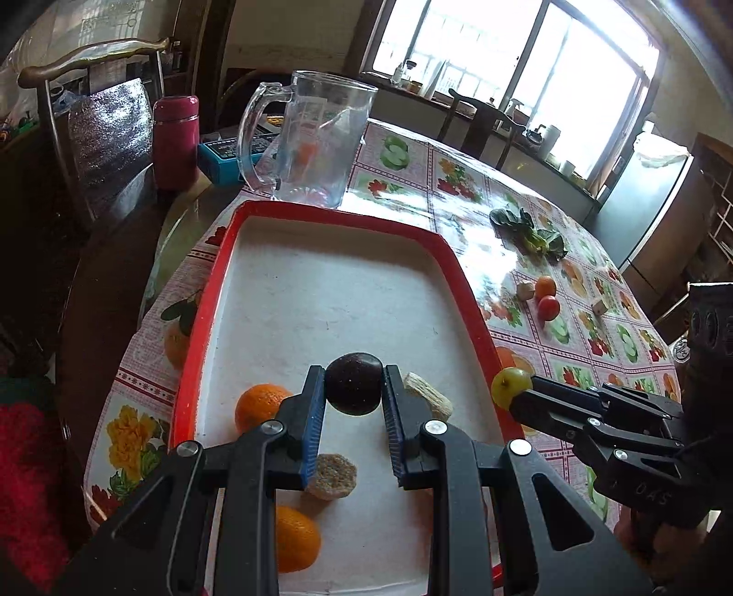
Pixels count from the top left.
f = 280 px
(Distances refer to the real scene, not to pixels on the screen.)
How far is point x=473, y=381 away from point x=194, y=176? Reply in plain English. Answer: Point x=473, y=381 and point x=194, y=176 sit about 41.9 cm from each other.
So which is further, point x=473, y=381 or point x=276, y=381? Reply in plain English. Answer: From the camera's viewpoint, the farther of point x=473, y=381 and point x=276, y=381 is point x=473, y=381.
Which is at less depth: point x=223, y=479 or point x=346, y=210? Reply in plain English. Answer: Of point x=223, y=479 and point x=346, y=210, the shallower in depth is point x=223, y=479.
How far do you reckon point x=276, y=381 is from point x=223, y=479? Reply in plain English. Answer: Between point x=276, y=381 and point x=223, y=479, the distance is 10.6 cm.
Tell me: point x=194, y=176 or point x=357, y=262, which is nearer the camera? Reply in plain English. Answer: Between point x=194, y=176 and point x=357, y=262, the one more in the foreground is point x=357, y=262.
